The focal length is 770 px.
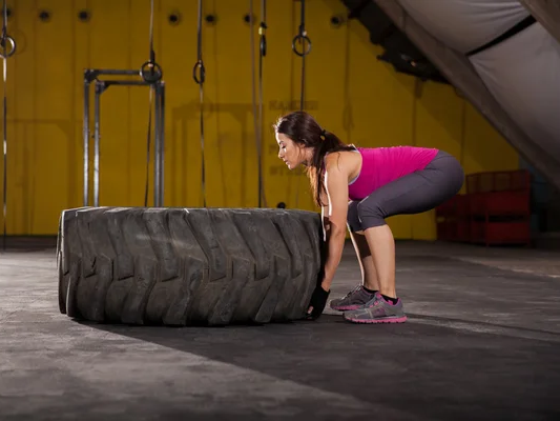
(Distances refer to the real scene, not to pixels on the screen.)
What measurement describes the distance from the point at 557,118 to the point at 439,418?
15.0 ft

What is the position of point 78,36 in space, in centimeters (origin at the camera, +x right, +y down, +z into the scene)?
(-218, -188, 828)

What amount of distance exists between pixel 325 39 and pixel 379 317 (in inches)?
248

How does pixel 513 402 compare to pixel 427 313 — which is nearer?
pixel 513 402

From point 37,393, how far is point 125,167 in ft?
22.6

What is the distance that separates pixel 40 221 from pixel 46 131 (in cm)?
97

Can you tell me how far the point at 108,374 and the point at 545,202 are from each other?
6819 millimetres

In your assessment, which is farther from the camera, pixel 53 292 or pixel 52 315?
pixel 53 292

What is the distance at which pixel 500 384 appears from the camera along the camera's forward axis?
1594 mm

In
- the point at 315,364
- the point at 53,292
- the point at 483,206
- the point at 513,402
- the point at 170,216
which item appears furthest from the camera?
the point at 483,206

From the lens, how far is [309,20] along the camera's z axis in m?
8.37

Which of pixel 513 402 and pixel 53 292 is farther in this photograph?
pixel 53 292

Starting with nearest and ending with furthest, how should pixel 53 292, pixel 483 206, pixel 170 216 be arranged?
pixel 170 216 < pixel 53 292 < pixel 483 206

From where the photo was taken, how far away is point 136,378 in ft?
5.30

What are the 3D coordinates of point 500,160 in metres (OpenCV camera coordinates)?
(2.39, -0.54, 8.39)

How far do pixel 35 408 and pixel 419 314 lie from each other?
1602mm

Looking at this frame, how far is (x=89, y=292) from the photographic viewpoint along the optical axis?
235cm

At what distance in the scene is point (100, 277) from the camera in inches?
91.1

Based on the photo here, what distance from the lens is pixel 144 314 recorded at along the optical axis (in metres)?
2.34

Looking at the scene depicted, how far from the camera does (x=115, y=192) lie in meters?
8.20

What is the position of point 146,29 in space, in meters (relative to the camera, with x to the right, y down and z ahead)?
(-1.43, -1.93, 8.24)

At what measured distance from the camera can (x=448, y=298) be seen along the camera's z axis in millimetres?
3141

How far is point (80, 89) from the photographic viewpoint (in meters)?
8.27
